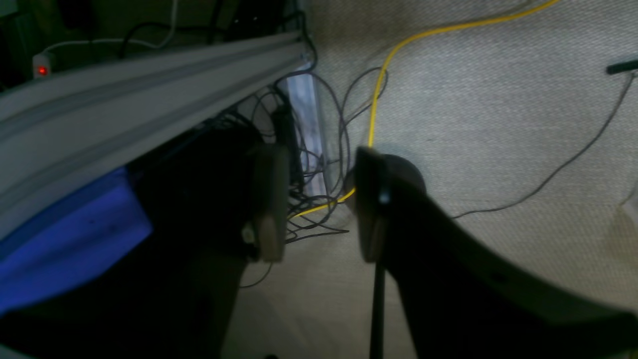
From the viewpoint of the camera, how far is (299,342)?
1.205m

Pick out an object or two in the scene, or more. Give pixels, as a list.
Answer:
- yellow cable (379, 85)

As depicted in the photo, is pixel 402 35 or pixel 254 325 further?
pixel 254 325

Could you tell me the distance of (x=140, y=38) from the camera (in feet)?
2.051

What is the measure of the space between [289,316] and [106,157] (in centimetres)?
110.2

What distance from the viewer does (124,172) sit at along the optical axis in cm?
17.3

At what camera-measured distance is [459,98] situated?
0.551 metres

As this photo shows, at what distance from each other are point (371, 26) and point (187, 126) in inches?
16.98

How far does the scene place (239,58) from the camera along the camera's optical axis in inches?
12.03

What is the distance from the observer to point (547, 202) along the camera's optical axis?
2.045ft

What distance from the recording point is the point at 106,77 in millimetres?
170

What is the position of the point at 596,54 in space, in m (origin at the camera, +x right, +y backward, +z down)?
(0.482, -0.465, -0.218)

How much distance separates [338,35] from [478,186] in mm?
461

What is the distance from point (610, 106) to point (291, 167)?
0.642m

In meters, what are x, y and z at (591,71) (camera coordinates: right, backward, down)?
(0.485, -0.479, -0.194)

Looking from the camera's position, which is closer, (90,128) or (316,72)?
(90,128)

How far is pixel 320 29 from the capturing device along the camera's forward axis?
53.6 cm

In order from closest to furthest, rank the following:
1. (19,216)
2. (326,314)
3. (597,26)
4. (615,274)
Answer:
1. (19,216)
2. (597,26)
3. (615,274)
4. (326,314)
